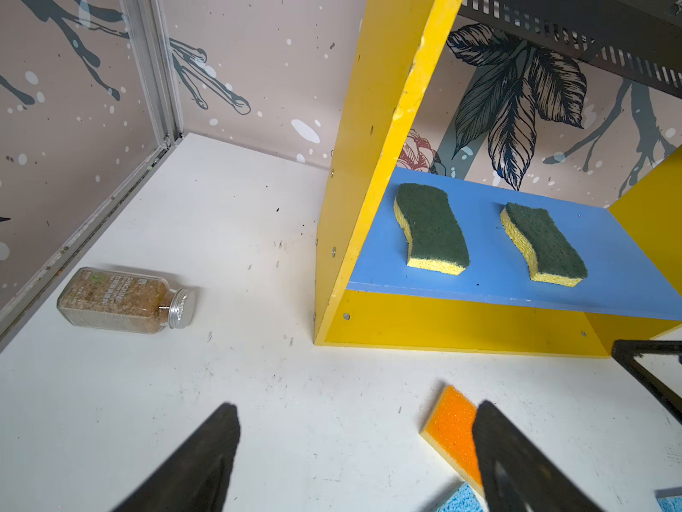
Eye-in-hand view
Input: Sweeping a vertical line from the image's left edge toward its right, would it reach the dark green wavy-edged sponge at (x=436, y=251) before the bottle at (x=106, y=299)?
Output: No
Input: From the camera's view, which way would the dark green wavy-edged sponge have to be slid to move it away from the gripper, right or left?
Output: Right
